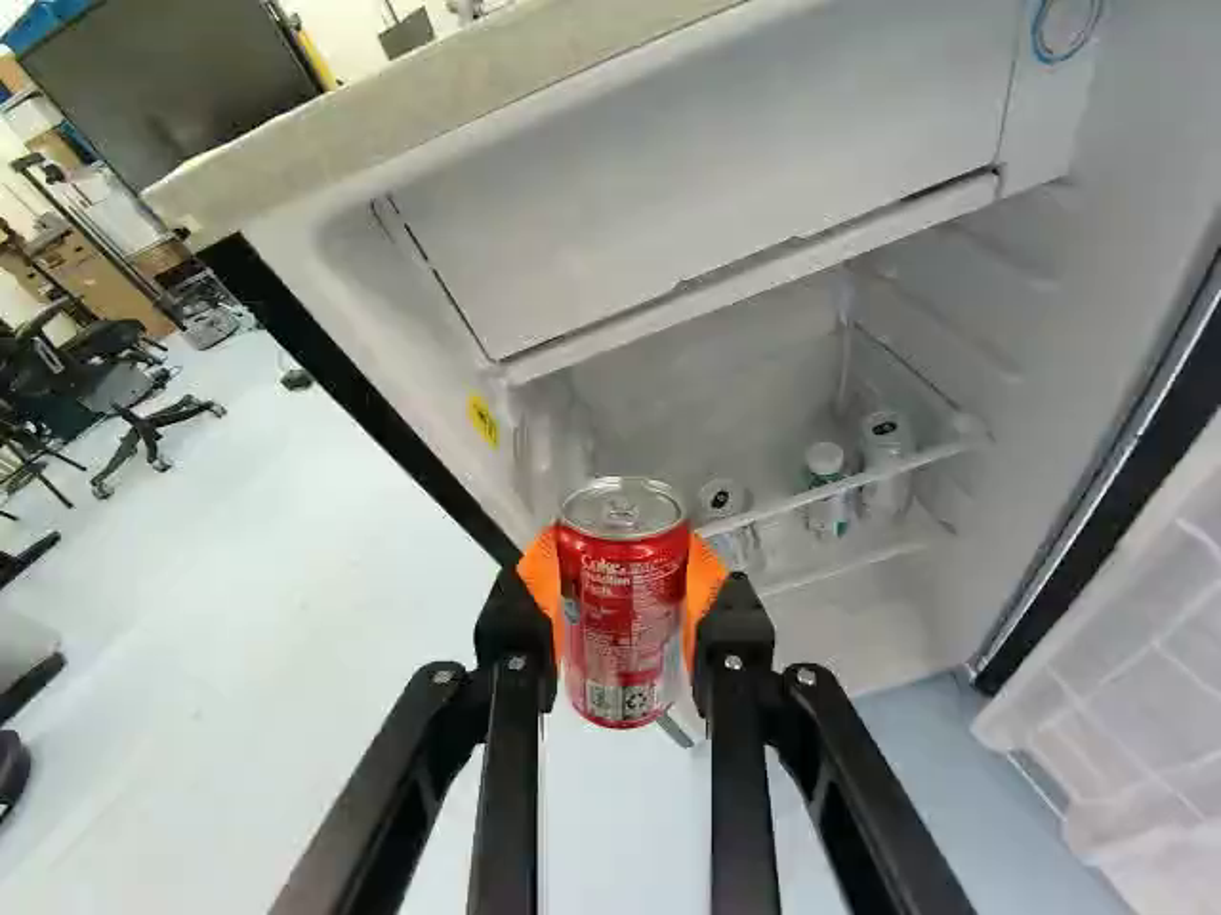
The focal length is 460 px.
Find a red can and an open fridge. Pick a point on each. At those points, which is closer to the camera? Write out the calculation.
Red can: at (624, 620), depth ≈ 17.9 cm
Open fridge: at (764, 325), depth ≈ 61.5 cm
Depths: 17.9 < 61.5
Closer: red can
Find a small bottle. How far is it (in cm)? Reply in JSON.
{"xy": [825, 492], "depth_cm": 46.0}
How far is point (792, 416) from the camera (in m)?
0.724
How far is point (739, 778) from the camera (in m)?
0.097
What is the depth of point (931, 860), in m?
0.082
